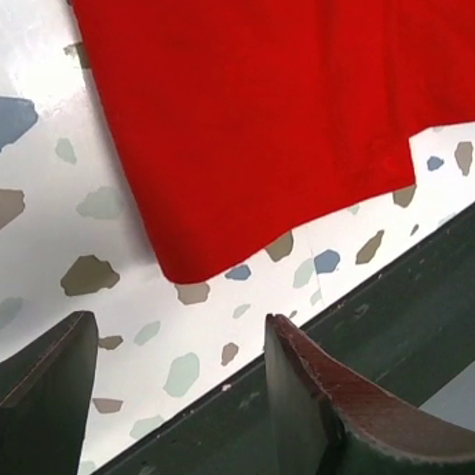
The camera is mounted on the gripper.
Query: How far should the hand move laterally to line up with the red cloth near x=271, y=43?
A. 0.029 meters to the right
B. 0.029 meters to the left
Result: A
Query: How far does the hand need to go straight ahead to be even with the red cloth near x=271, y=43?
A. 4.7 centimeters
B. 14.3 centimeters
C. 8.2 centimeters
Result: C
